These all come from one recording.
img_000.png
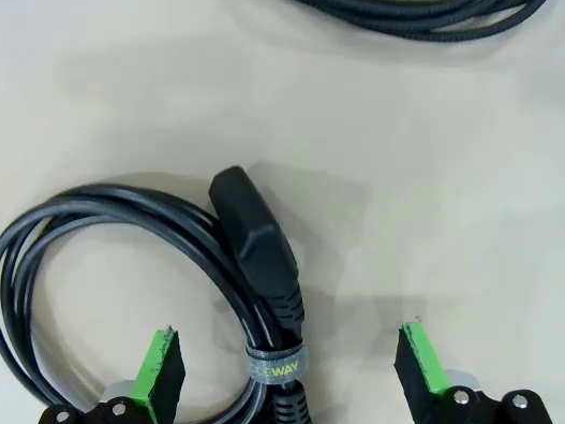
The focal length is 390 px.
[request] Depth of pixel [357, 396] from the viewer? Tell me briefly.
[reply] About 6.1 inches from the camera.
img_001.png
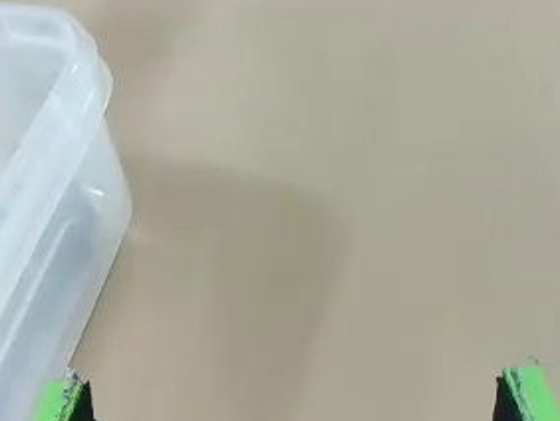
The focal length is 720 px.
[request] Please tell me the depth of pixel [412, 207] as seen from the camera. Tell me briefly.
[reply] Close to 13.6 inches.
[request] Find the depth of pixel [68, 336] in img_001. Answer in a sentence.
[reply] Pixel [68, 336] in img_001 sits about 12.6 inches away.
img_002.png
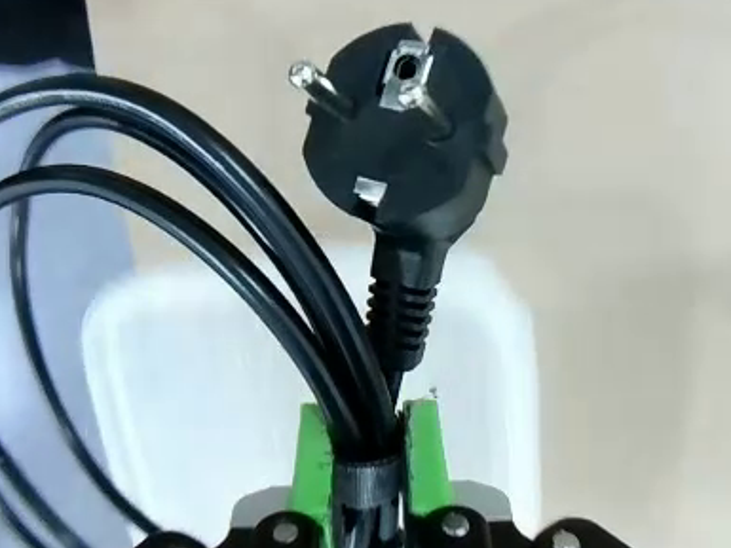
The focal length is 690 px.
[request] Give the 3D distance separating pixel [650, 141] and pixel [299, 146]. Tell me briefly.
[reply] Around 7.4 inches.
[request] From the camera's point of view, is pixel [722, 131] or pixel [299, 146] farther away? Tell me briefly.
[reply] Pixel [299, 146], by depth.
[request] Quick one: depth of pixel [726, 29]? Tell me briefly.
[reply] Looks like 11.7 inches.
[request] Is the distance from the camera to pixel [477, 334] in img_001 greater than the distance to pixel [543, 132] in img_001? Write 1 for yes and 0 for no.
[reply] 0
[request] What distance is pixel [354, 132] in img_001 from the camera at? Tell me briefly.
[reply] Estimated at 14.9 inches.
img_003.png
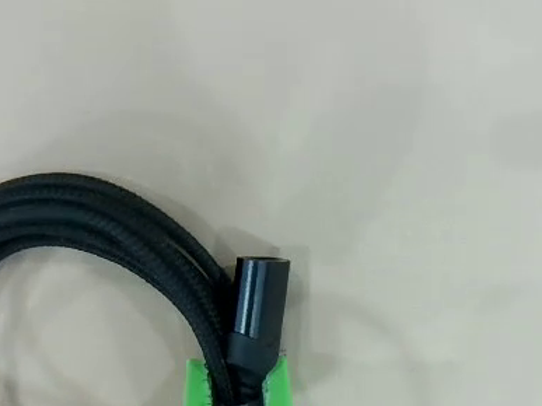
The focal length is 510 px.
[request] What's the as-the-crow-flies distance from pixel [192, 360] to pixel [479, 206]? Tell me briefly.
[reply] roughly 3.8 inches
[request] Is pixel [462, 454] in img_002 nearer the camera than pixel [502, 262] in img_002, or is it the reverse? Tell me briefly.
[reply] Pixel [462, 454] in img_002, I think.
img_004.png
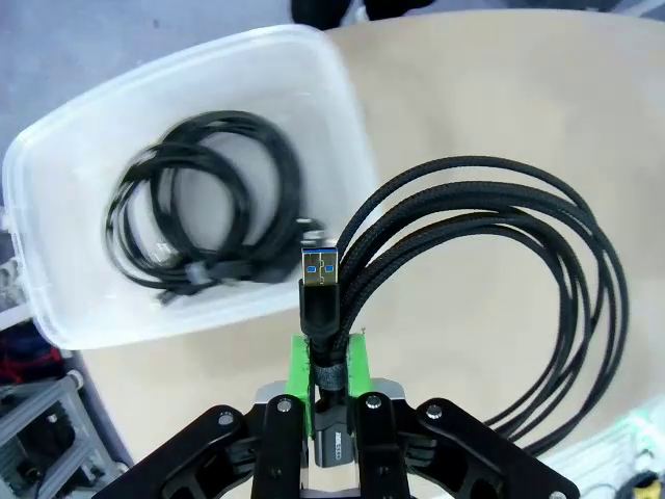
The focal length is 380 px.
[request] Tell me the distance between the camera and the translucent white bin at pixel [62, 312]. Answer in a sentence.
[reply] It's roughly 11.7 inches from the lens.
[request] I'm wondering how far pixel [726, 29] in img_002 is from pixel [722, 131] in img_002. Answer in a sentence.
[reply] The distance is about 2.1 inches.
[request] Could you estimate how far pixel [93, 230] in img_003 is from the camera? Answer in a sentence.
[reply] Pixel [93, 230] in img_003 sits about 5.1 inches away.
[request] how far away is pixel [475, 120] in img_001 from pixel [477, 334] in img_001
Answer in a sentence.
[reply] I'd say 4.8 inches.
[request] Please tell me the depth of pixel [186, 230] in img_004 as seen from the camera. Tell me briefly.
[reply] 14.6 inches from the camera.
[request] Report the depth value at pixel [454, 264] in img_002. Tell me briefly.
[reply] Looks like 14.6 inches.
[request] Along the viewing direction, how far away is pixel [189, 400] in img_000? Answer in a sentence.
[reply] The depth is 6.4 inches.
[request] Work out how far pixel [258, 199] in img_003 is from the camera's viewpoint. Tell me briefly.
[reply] Looks like 5.6 inches.
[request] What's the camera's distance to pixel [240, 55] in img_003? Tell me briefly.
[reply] Around 5.3 inches.
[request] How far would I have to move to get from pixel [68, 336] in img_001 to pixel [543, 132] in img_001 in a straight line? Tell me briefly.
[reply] approx 10.2 inches
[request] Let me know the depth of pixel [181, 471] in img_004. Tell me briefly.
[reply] Around 3.1 inches.
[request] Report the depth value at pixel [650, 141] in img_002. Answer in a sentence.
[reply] It's about 12.8 inches away.
